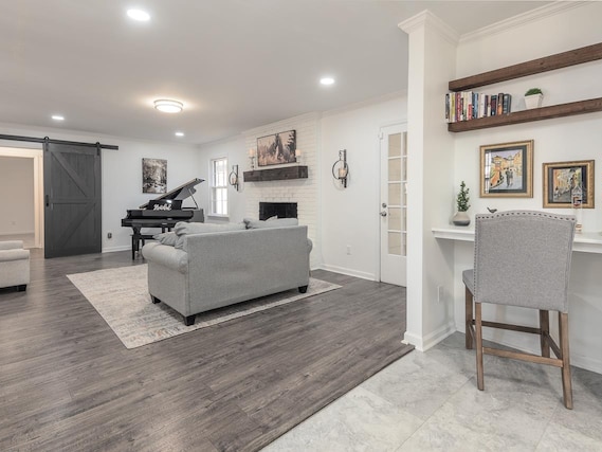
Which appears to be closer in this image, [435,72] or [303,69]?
[435,72]

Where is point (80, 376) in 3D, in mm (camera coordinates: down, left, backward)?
(934, 1368, -2080)

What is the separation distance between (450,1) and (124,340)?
11.0 feet

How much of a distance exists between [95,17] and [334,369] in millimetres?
2919

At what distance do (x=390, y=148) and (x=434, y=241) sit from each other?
207 cm

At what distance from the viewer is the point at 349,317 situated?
3.15m

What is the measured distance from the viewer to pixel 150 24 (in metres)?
2.47

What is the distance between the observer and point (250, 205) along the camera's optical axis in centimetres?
637

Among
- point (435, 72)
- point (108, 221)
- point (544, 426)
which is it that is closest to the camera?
point (544, 426)

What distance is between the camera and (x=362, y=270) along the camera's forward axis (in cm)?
472

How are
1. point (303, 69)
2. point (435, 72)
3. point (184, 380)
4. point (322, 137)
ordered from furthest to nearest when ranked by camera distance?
point (322, 137) → point (303, 69) → point (435, 72) → point (184, 380)

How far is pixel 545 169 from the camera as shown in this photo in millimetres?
2357

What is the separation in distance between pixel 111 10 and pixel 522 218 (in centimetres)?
290

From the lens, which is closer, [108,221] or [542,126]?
[542,126]

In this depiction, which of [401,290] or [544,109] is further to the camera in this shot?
[401,290]

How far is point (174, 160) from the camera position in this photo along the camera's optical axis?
7.71m

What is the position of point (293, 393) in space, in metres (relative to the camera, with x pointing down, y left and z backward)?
(0.95, 0.04, -1.92)

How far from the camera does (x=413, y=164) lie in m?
2.50

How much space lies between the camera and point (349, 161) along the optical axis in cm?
478

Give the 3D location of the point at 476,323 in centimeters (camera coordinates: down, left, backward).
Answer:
(57, -103, -200)

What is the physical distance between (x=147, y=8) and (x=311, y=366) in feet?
8.65

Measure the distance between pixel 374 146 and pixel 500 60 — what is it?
201cm

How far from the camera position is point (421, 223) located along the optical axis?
2.46m
